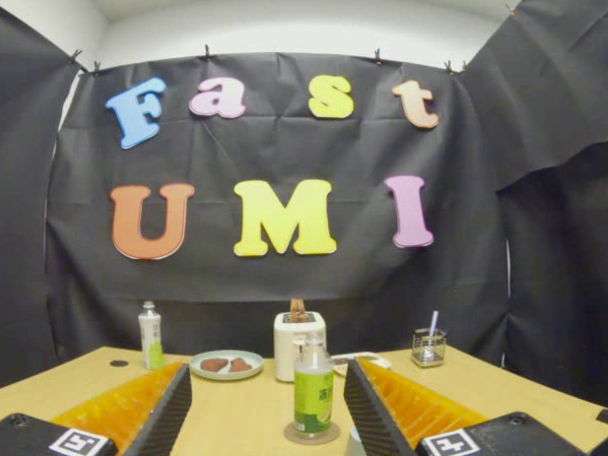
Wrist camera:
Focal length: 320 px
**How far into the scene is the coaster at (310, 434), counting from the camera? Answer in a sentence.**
The estimated depth of the coaster at (310, 434) from the camera is 15.3 inches.

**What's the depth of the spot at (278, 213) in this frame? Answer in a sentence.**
The spot at (278, 213) appears at a camera distance of 40.8 inches.

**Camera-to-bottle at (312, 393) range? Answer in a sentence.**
The z-distance from the camera to the bottle at (312, 393) is 15.8 inches.

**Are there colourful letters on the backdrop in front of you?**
Yes, there are.

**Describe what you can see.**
A wooden table holds bottles with green labels, a plate of brown food, a white toaster and a small wire basket, in front of a black backdrop with letters spelling Fast UMI.

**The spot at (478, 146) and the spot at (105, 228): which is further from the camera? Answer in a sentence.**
In terms of distance to the camera, between the spot at (478, 146) and the spot at (105, 228) the larger belongs to the spot at (478, 146).

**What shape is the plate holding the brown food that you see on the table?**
The plate is round.

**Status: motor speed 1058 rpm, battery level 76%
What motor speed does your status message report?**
My motor speed is reported as 1058 rpm.

